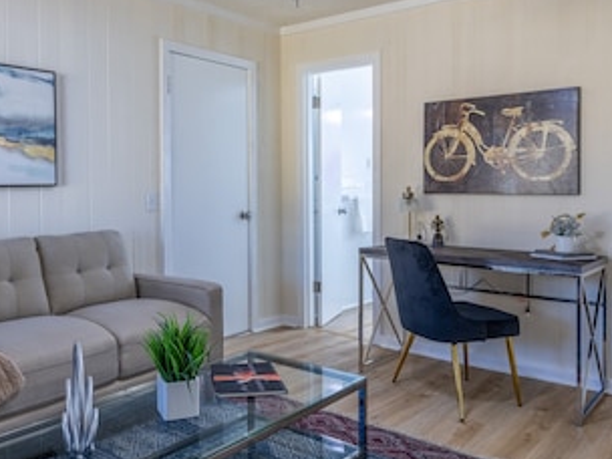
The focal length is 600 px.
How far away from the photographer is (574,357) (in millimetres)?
3549

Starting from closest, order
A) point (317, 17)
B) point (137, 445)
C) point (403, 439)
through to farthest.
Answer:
point (137, 445) → point (403, 439) → point (317, 17)

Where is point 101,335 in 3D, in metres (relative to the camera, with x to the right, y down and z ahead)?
(-0.90, 0.46, 2.56)

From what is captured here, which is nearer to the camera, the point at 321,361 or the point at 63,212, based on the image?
the point at 63,212

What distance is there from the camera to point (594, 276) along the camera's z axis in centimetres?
336

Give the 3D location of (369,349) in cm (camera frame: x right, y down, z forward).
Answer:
(39, 76, 397)

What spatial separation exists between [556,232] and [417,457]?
147cm

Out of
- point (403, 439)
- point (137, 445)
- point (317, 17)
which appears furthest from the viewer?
point (317, 17)

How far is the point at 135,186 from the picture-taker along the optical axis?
11.8 feet

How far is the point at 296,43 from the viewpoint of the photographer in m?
4.58

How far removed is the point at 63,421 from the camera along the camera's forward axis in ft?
5.76

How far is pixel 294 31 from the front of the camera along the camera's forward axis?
180 inches

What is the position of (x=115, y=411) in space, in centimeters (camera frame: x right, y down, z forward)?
(-64, 60, 197)

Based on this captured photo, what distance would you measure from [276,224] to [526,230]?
73.4 inches

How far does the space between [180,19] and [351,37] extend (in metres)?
1.24

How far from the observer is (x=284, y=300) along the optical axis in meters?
4.79

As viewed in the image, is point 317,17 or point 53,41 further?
point 317,17

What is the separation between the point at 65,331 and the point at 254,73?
258cm

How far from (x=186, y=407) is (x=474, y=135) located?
8.43 feet

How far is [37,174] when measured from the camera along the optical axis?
302 centimetres

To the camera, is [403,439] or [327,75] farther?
[327,75]

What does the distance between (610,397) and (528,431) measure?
754 millimetres

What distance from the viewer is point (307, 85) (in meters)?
4.57
